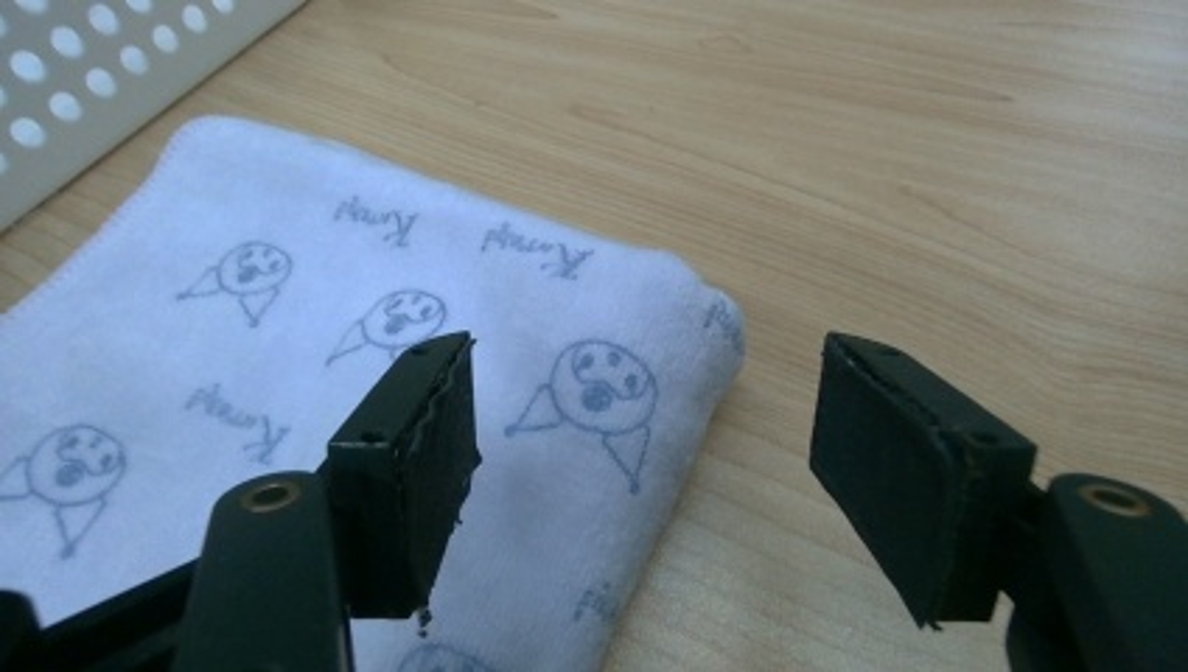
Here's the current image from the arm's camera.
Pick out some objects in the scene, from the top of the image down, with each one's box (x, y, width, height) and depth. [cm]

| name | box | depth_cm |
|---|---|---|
| white perforated plastic basket | [0, 0, 305, 230] | 21.1 |
| white folded towel | [0, 118, 742, 554] | 14.8 |

